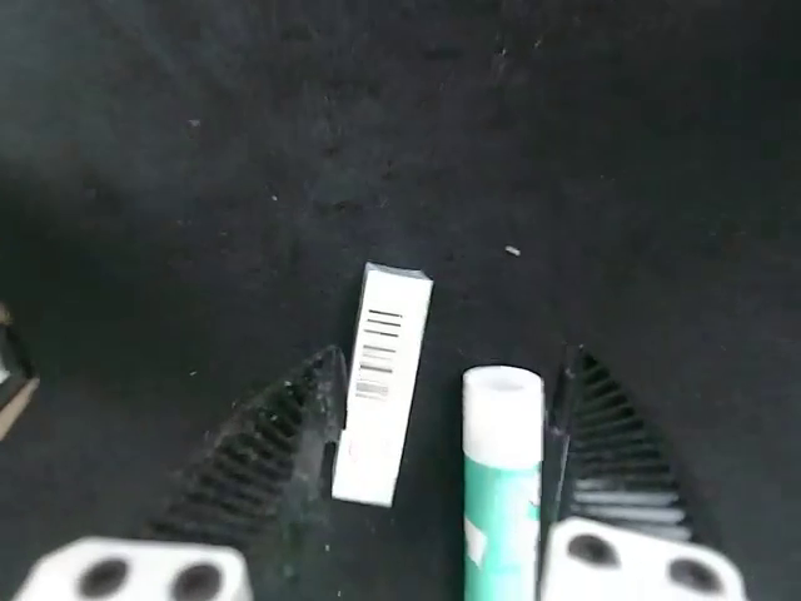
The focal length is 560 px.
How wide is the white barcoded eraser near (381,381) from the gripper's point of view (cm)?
1.5 centimetres
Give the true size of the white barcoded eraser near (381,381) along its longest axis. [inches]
2.4 inches
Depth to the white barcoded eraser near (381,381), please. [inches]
5.3 inches
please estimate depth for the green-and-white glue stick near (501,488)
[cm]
13.6 centimetres
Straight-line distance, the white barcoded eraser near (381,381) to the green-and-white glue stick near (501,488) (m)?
0.039 metres
